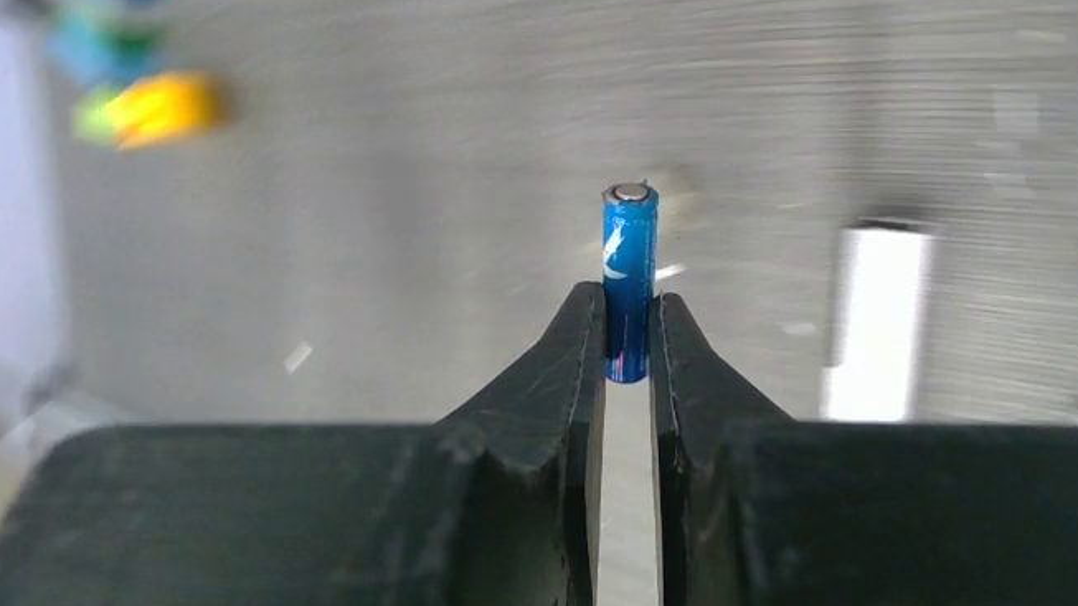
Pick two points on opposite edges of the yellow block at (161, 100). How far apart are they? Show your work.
Physical size ≈ 4.0 cm
Edge pixels: (155, 75), (171, 139)
Apparent size = √((171 − 155)² + (139 − 75)²) = 66 px
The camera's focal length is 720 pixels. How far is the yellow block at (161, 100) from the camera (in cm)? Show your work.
Distance = focal length × physical size / apparent size = 720 × 4.0 / 66 = 43.6 cm
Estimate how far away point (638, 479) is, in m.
0.045
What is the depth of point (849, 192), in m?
0.274
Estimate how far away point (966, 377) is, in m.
0.263
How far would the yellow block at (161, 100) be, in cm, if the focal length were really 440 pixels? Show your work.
Distance = focal length × physical size / apparent size = 440 × 4.0 / 66 = 26.7 cm
